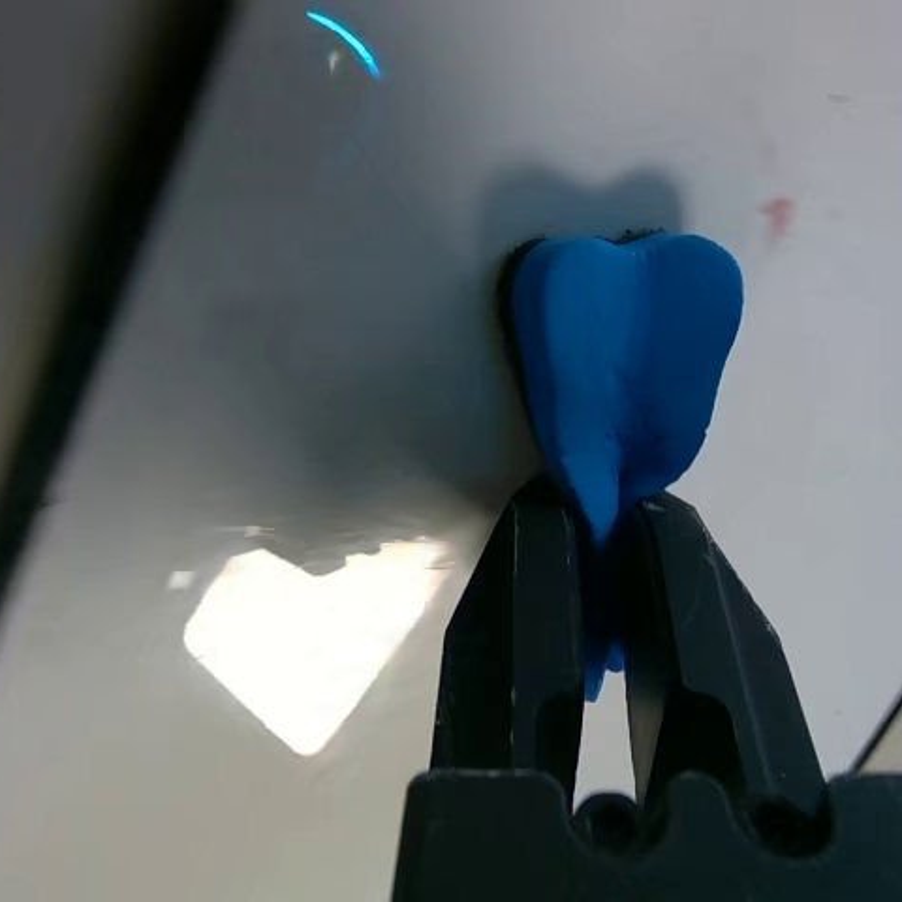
Looking at the picture, what's the actual width of the blue eraser near (630,339)?
Options: 3 centimetres | 6 centimetres
3 centimetres
Give me the depth of the blue eraser near (630,339).
Options: 36 centimetres | 20 centimetres | 66 centimetres | 11 centimetres
11 centimetres
